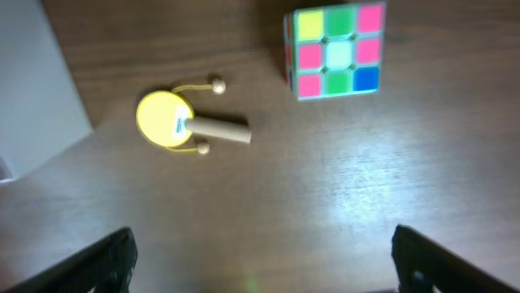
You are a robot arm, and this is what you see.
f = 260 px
camera to the yellow disc at 165,110 distance pls
Options: 0.485m | 0.233m
0.233m

camera to the cube at 333,33 distance pls
Options: 0.099m | 0.168m
0.168m

Relative to the claw's center line in the wrist camera, how far up or down is the cube at 333,33?
Options: down: 0.066m | up: 0.066m
up: 0.066m

how much do we translate the arm in the plane perpendicular to the gripper's axis to target the yellow disc at 165,110
Options: left: 0.083m / up: 0.003m | right: 0.083m / up: 0.003m
left: 0.083m / up: 0.003m

Estimate the left/right move needed to align the gripper with the cube at 333,33.
Options: right: 0.048m | left: 0.048m
right: 0.048m

